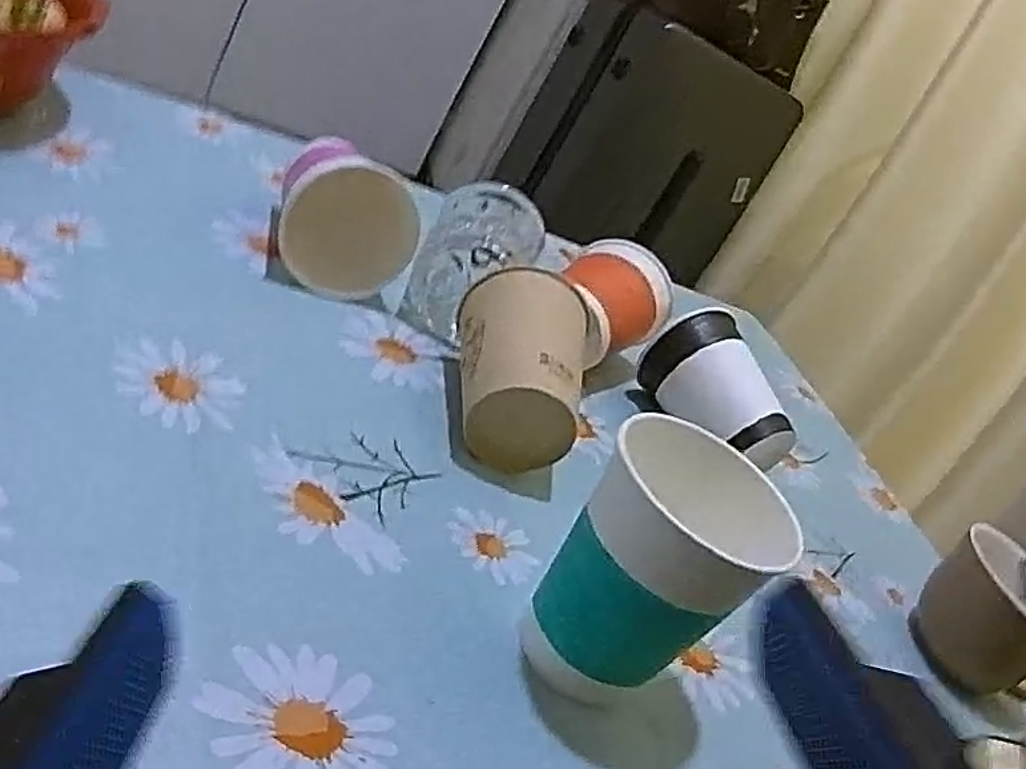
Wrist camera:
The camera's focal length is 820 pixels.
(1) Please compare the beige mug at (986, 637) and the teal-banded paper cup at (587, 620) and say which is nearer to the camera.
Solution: teal-banded paper cup
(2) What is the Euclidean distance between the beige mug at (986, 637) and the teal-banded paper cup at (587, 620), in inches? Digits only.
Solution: 11.4
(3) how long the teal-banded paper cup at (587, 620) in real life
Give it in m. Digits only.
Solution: 0.106
